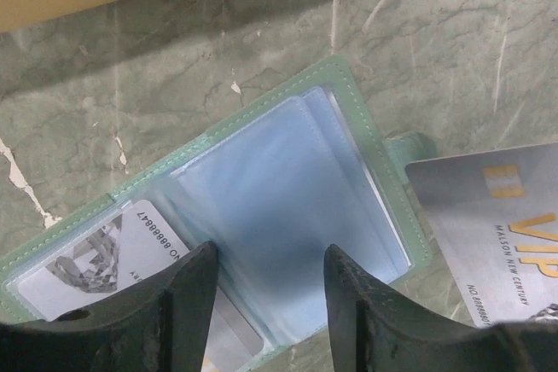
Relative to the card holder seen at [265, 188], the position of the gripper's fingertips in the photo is lower.
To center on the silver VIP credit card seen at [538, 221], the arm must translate right.
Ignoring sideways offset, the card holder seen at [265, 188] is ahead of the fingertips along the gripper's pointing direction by 1.4cm.
